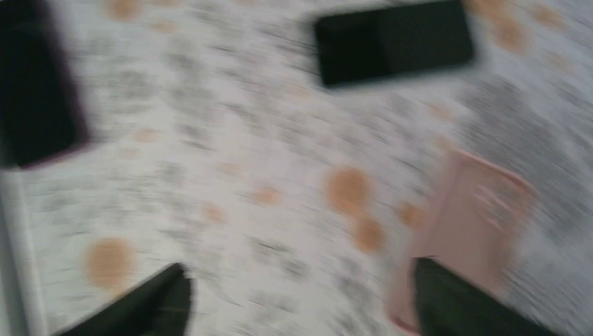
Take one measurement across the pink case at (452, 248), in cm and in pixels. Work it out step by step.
Real size ≈ 7.8 cm
Edges: (416, 234), (504, 269)
Size in the image = √((504 - 416)² + (269 - 234)²) = 95 px
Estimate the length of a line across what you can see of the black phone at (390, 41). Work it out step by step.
Real size ≈ 13.6 cm
Edges: (316, 53), (469, 29)
Size in the image = √((469 - 316)² + (53 - 29)²) = 155 px
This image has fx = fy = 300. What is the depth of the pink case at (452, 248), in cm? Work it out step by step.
Depth = focal length × real size / size in the image = 300 × 7.8 / 95 = 24.6 cm
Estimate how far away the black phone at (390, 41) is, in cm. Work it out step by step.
Depth = focal length × real size / size in the image = 300 × 13.6 / 155 = 26.3 cm
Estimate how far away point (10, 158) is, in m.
0.25
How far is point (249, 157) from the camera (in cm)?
25.2
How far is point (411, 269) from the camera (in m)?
0.24
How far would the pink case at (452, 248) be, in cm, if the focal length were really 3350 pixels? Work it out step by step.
Depth = focal length × real size / size in the image = 3350 × 7.8 / 95 = 275.1 cm
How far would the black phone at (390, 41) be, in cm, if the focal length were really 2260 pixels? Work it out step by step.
Depth = focal length × real size / size in the image = 2260 × 13.6 / 155 = 198.3 cm
